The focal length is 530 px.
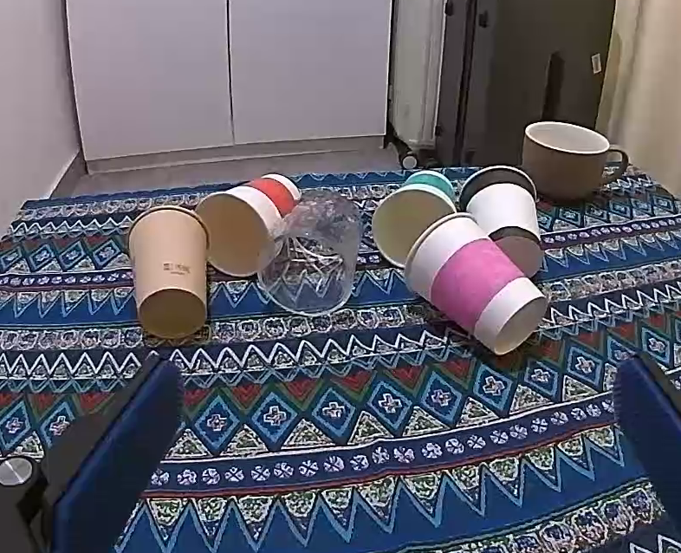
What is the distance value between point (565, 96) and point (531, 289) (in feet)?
3.458

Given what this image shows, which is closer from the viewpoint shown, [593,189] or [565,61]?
[593,189]

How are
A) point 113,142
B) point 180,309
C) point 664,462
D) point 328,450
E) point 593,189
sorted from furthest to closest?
point 113,142, point 593,189, point 180,309, point 328,450, point 664,462

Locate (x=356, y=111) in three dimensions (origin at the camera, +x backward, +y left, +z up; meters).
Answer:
(-1.670, -0.047, 0.530)

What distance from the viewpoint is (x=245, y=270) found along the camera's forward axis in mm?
449

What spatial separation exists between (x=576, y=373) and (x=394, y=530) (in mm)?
179

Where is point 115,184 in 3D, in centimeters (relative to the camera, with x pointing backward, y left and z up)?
(-156.1, 71.1, 27.0)

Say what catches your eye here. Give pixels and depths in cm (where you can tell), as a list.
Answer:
- brown-banded cup [509, 217]: 42.5 cm
- tan paper cup [171, 269]: 36.9 cm
- teal-banded cup [413, 213]: 44.1 cm
- clear plastic cup [314, 261]
- grey mug [569, 159]: 52.3 cm
- red-banded cup [249, 217]: 42.3 cm

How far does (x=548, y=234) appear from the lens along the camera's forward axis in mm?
511

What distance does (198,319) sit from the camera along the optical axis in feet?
1.247

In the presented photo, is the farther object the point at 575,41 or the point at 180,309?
the point at 575,41

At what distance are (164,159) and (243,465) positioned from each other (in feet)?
4.948

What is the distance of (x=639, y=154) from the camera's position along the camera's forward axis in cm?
117.0

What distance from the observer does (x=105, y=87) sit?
145.8 cm

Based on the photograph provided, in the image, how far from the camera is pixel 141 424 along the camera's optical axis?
96mm

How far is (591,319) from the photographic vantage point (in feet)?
1.304

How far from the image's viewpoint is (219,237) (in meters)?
0.443

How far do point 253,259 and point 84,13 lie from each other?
4.380ft
